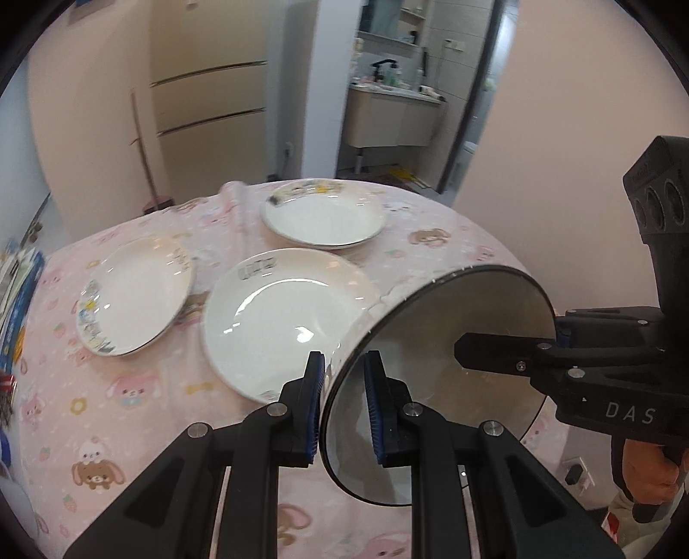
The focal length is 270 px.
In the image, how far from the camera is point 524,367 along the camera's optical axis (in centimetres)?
9.3

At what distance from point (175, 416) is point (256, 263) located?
0.211m

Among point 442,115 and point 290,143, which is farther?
point 442,115

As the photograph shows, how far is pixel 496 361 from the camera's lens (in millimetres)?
107

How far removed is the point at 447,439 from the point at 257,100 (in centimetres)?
133.2

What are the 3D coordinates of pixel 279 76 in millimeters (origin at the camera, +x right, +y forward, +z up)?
(-411, 1245, 1370)

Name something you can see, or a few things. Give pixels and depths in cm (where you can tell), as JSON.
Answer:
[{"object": "pink cartoon cloth", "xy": [128, 409]}, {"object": "cabinet", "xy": [206, 106], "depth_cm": 82.8}, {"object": "washroom", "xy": [396, 94], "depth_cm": 129.6}]

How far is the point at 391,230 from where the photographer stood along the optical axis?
17.83 inches

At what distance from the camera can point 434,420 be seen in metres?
0.071

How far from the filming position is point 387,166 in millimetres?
2288

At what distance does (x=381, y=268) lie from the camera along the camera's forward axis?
388 millimetres

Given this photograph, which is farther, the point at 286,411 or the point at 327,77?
the point at 327,77

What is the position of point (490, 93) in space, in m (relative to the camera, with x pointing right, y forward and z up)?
(1.356, 1.650, 1.814)

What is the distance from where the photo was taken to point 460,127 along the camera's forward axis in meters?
1.626

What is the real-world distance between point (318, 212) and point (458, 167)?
2159 mm

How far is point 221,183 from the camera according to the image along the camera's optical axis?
46.11 inches

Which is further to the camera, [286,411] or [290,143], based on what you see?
[290,143]

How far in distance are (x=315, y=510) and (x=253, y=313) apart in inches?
9.04
